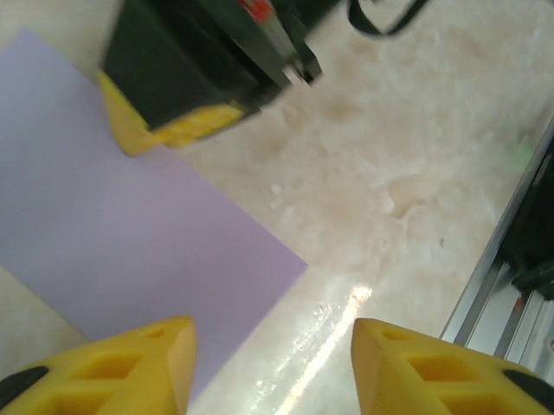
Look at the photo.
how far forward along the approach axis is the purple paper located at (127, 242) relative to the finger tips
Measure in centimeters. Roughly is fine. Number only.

9

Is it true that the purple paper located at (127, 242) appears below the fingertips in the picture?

no

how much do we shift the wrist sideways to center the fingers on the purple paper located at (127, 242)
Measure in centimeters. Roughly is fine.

left: 8

